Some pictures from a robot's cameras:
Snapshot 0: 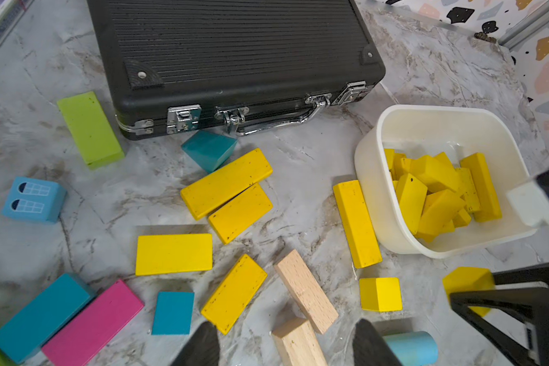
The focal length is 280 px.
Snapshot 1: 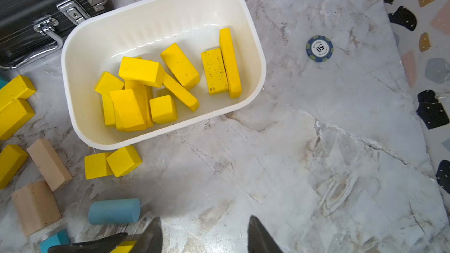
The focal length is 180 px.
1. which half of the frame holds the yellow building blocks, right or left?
Left
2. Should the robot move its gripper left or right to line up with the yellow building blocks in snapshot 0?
Right
